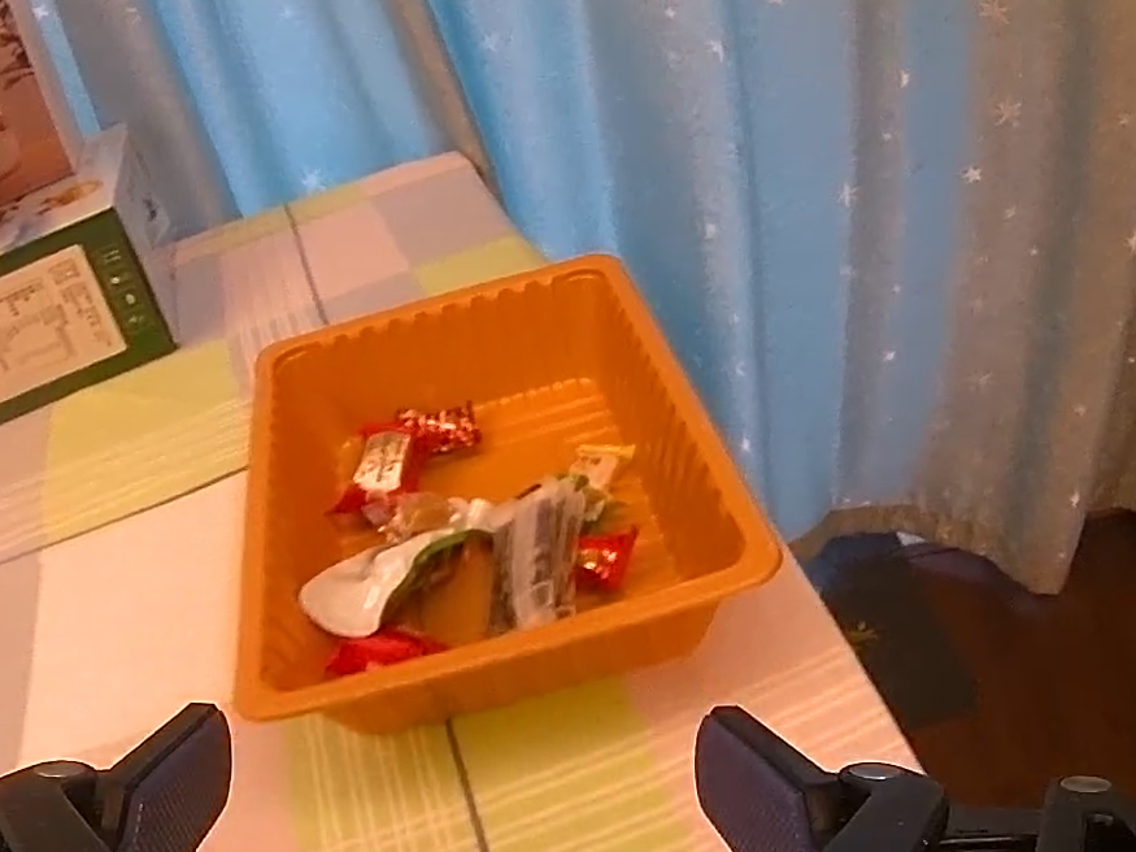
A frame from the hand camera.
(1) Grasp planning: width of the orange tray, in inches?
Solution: 8.5 inches
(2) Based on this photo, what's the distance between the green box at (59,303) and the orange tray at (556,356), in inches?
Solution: 14.8 inches
